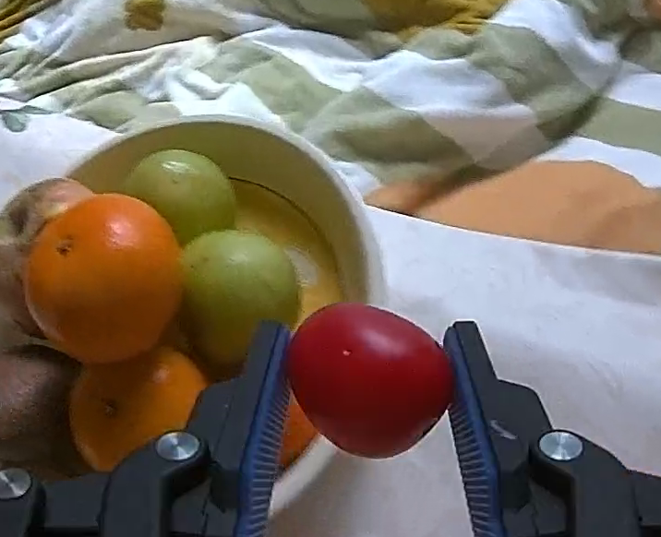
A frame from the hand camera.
Question: Find the distance between pixel (194, 508) and the camera.
Answer: about 3.0 inches

Question: Say how far pixel (52, 393) is from pixel (565, 326).
Answer: about 8.2 inches

Question: How far off is pixel (38, 190) from whoever took this picture?
Answer: about 8.6 inches

Question: What's the distance to pixel (565, 326) from the camera position?
Answer: about 8.7 inches

Question: Give me the range from the camera to pixel (38, 25).
Answer: about 31.0 inches

Question: Distance of pixel (178, 296) from the lens?
Answer: about 7.2 inches

